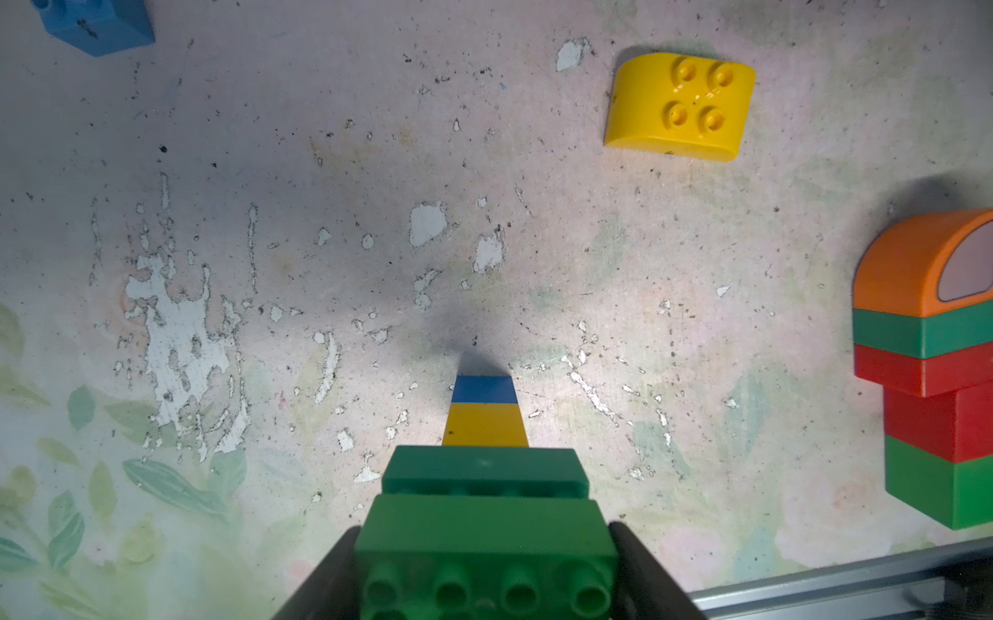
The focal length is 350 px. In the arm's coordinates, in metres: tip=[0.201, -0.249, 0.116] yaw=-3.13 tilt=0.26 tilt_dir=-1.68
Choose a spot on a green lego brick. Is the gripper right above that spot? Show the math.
Green lego brick: at (453, 556)
Spot straight below the gripper: (486, 529)
Offset right in the image ≈ -0.008 m
Offset up in the image ≈ 0.008 m (as if seen from straight overhead; perspective puts the point's pixel below the landing spot)
Image right, in the arm's axes = (cos(yaw), sin(yaw)) = (cos(-3.13), sin(-3.13)) = (-1.000, -0.012)
Image up, in the arm's axes = (-sin(yaw), cos(yaw)) = (0.012, -1.000)
Move = offset right × image right + offset up × image up = -0.008 × (-1.000, -0.012) + 0.008 × (0.012, -1.000) = (0.008, -0.008) m
New position = tip + move = (0.201, -0.249) + (0.008, -0.008) = (0.209, -0.257) m
Length of the move = √(0.008² + (-0.008)²) = 0.011 m
Lined up (within 0.02 m)? 0.011 < 0.02, so yes
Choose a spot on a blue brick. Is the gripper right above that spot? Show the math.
Blue brick: at (101, 27)
Spot straight below the gripper: (486, 529)
Offset right in the image ≈ -0.160 m
Offset up in the image ≈ 0.160 m
Image right, in the arm's axes = (cos(yaw), sin(yaw)) = (cos(-3.13), sin(-3.13)) = (-1.000, -0.012)
Image up, in the arm's axes = (-sin(yaw), cos(yaw)) = (0.012, -1.000)
Move = offset right × image right + offset up × image up = -0.160 × (-1.000, -0.012) + 0.160 × (0.012, -1.000) = (0.162, -0.158) m
New position = tip + move = (0.201, -0.249) + (0.162, -0.158) = (0.363, -0.407) m
Length of the move = √(0.162² + (-0.158)²) = 0.226 m
Lined up (within 0.02 m)? 0.226 ≥ 0.02, so no
